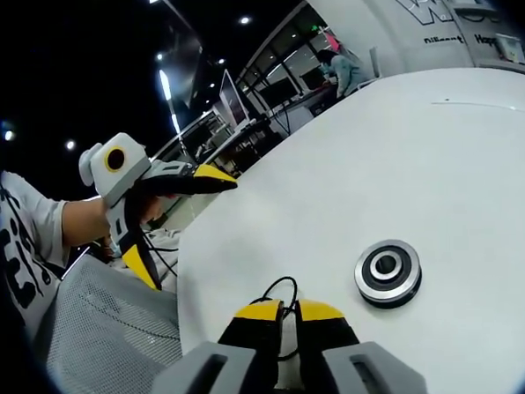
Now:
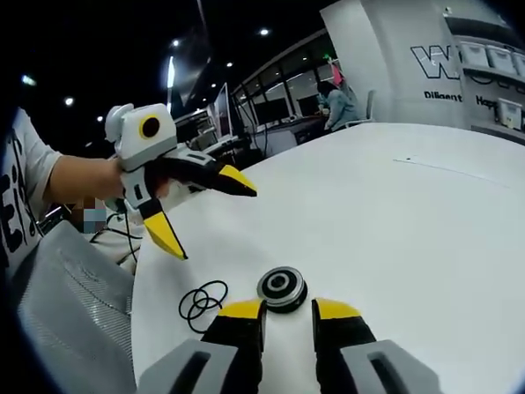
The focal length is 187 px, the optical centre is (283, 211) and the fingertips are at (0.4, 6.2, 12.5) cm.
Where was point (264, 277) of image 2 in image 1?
[366, 260]
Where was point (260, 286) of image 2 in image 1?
[358, 274]
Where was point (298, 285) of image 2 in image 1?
[412, 268]
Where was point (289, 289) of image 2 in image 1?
[402, 276]
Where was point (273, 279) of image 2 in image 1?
[377, 262]
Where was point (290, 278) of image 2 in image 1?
[402, 259]
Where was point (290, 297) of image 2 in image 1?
[405, 287]
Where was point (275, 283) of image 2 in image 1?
[380, 268]
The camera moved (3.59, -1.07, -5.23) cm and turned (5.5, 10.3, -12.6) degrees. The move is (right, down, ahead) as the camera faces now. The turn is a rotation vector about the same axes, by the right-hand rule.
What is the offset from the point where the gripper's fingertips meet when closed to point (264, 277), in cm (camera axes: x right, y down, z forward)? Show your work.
Same point in image 1: (366, 260)
Lens distortion: too large to triangulate
Estimated depth ~ 16.4 cm
Right of the camera ~ -1.7 cm
Down from the camera ~ 6.0 cm
Offset = (right, down, depth) - fingertips = (-1.7, 6.0, 16.4) - (0.4, 6.2, 12.5) = (-2.1, -0.2, 3.9) cm
Between the fingers? no
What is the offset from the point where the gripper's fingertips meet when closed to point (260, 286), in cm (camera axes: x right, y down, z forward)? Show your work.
Same point in image 1: (358, 274)
Lens distortion: too large to triangulate
Estimated depth ~ 15.5 cm
Right of the camera ~ -2.1 cm
Down from the camera ~ 6.6 cm
Offset = (right, down, depth) - fingertips = (-2.1, 6.6, 15.5) - (0.4, 6.2, 12.5) = (-2.5, 0.4, 3.0) cm
Between the fingers? no
